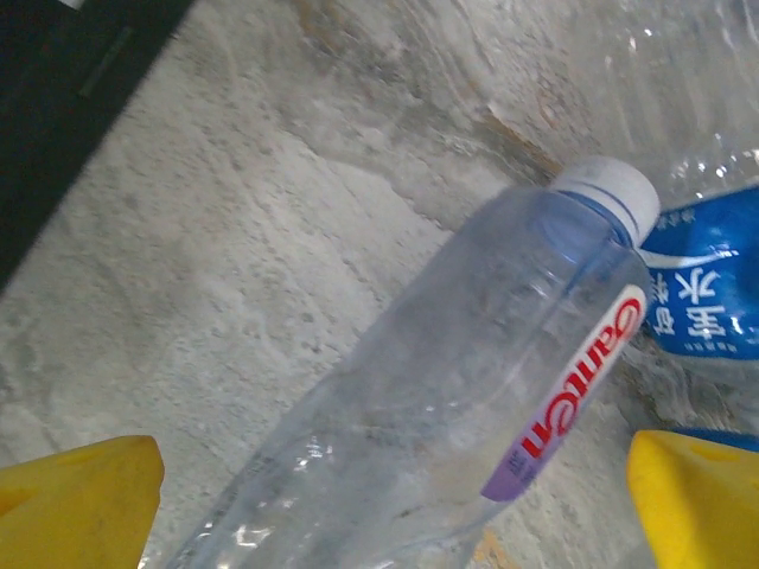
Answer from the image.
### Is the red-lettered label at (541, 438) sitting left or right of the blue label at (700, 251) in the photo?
left

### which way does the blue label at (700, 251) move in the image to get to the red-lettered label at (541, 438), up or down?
down

